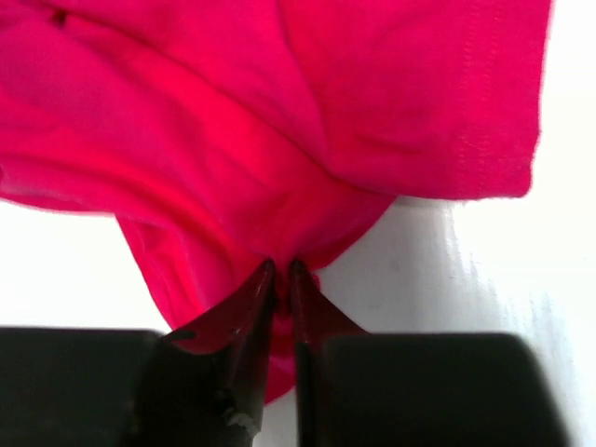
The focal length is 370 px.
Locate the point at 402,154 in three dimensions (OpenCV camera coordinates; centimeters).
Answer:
(3.5, -2.5, 12.3)

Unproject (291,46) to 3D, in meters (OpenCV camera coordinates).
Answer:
(-0.003, -0.067, 0.132)

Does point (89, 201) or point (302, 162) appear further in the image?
point (89, 201)

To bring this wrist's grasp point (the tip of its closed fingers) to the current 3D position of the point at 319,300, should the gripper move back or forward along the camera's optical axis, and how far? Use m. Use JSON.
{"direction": "back", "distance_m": 0.050}

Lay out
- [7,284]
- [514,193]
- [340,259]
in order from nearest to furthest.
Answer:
[514,193] < [340,259] < [7,284]

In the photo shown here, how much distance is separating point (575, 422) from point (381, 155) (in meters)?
0.113

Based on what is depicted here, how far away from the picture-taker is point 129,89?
0.147 metres

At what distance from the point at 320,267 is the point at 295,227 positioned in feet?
0.068

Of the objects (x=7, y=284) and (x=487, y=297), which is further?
(x=7, y=284)

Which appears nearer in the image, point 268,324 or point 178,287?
point 268,324

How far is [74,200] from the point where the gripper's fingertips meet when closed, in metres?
0.101

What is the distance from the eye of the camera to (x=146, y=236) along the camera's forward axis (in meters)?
0.156

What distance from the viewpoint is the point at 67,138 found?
15.8 cm

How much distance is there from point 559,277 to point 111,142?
177 mm

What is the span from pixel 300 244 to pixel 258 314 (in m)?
0.044

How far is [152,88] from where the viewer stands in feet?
0.483

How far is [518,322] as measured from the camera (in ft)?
0.415

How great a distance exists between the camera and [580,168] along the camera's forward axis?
0.117m

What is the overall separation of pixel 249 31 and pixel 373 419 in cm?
13.8

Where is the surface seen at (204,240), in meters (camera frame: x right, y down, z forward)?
(-0.037, 0.005, 0.145)

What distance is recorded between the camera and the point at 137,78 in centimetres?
14.8

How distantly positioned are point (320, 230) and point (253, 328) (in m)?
0.053

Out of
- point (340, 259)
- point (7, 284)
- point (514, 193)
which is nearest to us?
point (514, 193)

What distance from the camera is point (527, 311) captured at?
0.411 feet

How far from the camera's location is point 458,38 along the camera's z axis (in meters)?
0.113

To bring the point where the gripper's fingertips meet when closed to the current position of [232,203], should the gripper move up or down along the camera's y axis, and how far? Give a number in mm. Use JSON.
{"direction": "up", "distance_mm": 26}

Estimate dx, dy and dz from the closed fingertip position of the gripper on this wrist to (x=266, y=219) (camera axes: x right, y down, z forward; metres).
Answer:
(-0.005, -0.020, -0.013)
